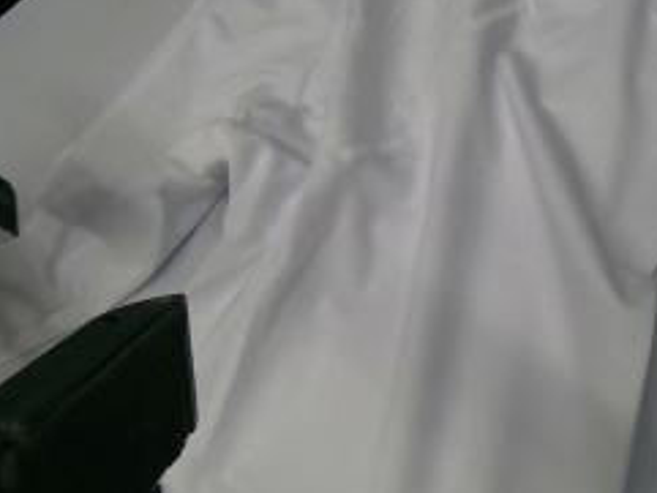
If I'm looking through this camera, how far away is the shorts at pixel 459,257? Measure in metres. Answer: 0.217
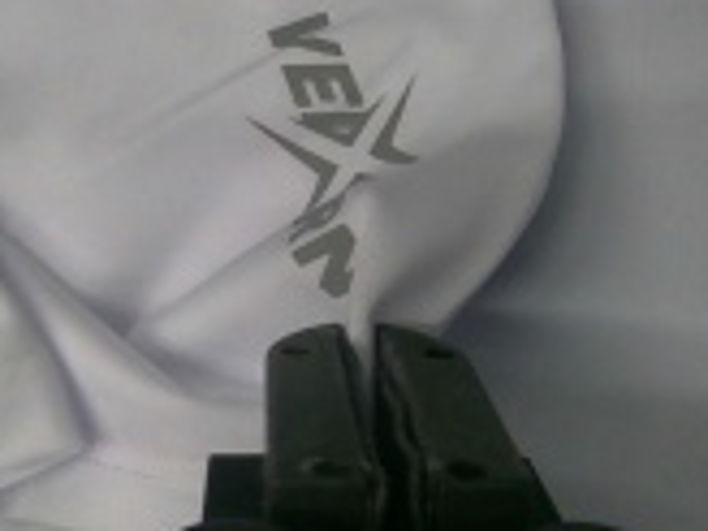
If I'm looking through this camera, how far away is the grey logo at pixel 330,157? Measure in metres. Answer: 0.128
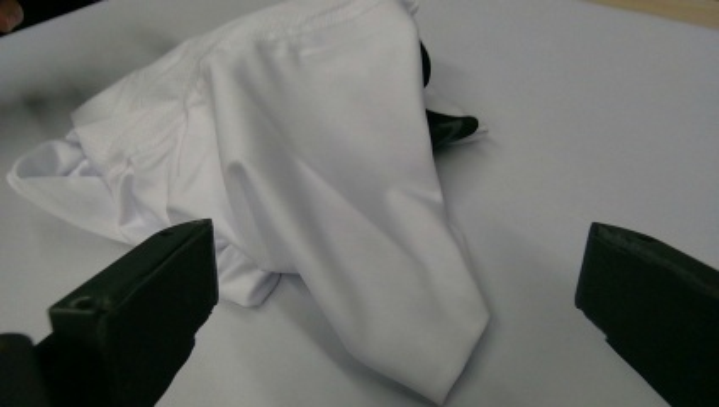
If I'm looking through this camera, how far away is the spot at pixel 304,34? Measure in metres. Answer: 0.171
